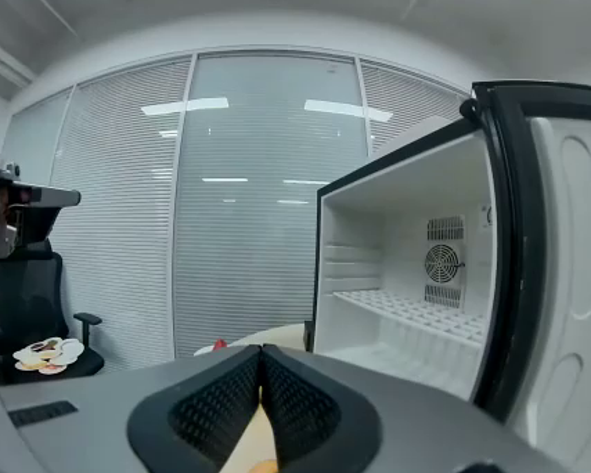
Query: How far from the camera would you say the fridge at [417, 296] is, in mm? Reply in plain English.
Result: It's roughly 475 mm from the lens.
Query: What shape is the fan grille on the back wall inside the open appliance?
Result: The fan grille is round.
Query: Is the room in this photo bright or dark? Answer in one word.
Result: Bright
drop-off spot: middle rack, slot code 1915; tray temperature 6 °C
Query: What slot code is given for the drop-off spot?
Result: The slot code for the drop-off spot is 1915.
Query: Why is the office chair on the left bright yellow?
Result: The office chair on the left is actually black, not yellow.
